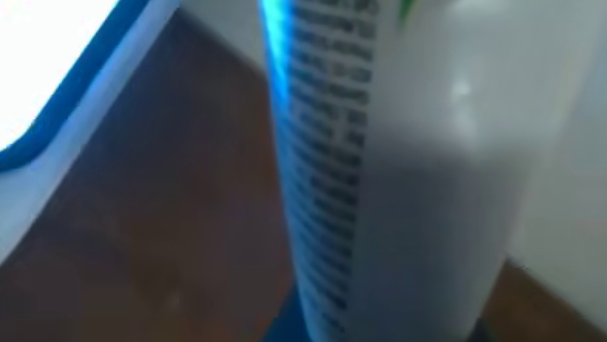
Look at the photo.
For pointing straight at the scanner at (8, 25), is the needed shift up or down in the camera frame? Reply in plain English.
The gripper should go up.
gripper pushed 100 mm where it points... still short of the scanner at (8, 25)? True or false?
False.
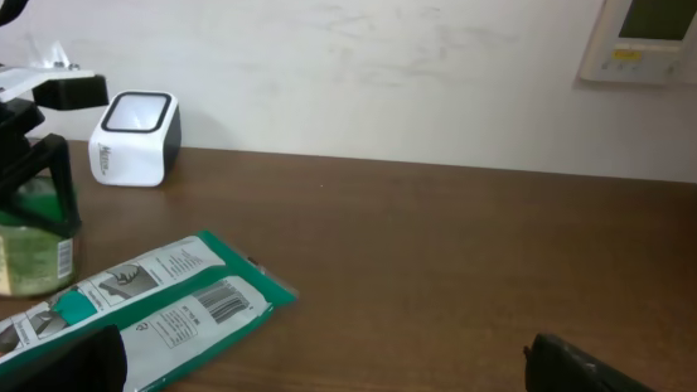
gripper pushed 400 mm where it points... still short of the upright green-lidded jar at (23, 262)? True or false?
False.
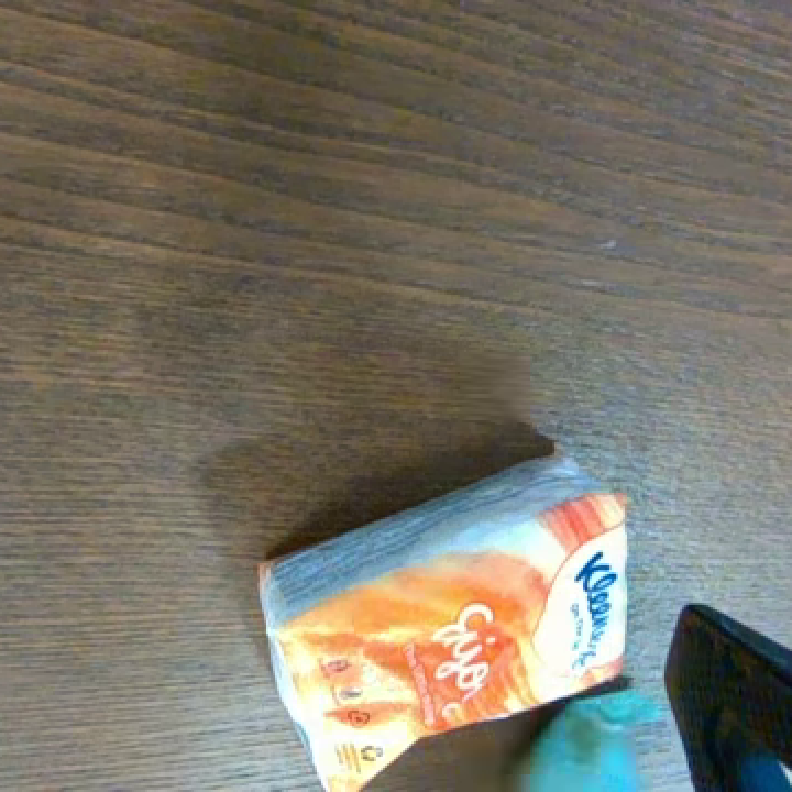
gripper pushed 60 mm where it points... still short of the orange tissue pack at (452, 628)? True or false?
False.
